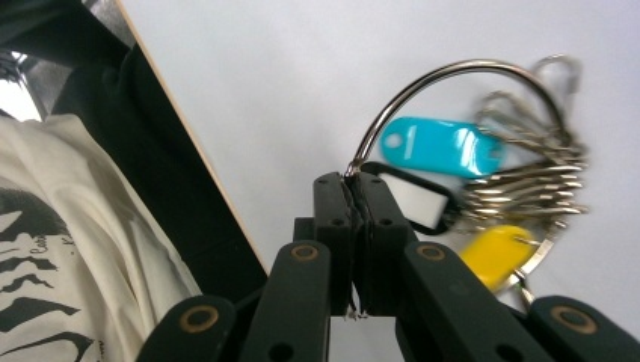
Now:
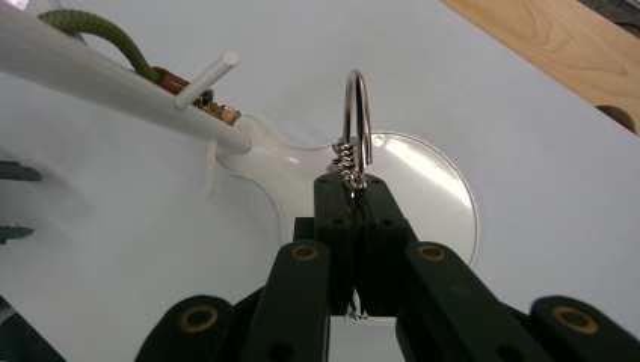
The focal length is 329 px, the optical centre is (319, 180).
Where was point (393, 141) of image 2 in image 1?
out of view
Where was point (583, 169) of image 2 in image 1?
out of view
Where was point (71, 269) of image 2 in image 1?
out of view
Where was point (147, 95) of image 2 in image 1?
out of view
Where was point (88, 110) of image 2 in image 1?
out of view
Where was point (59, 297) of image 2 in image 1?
out of view
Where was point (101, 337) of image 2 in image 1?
[227, 31]
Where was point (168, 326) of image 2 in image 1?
on the gripper
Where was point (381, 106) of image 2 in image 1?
out of view
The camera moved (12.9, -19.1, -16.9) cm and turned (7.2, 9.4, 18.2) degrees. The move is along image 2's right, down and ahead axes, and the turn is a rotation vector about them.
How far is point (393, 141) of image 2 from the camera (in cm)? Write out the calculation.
In image 1: out of view, so can't triangulate
Depth: about 29.2 cm
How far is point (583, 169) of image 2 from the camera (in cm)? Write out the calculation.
In image 1: out of view, so can't triangulate
Depth: about 27.8 cm
